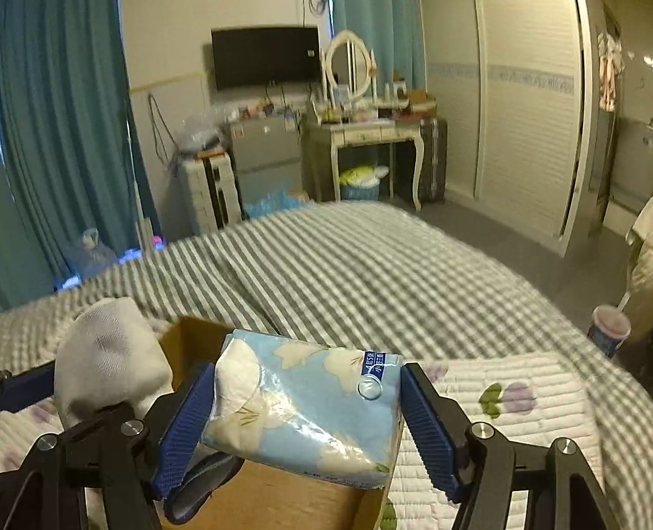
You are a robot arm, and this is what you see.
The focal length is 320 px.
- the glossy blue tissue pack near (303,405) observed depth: 10 centimetres
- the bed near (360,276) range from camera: 49 centimetres
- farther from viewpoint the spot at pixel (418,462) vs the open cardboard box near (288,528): the spot at pixel (418,462)
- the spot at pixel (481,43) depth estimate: 168 centimetres
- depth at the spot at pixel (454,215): 229 centimetres
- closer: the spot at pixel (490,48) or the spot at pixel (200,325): the spot at pixel (200,325)
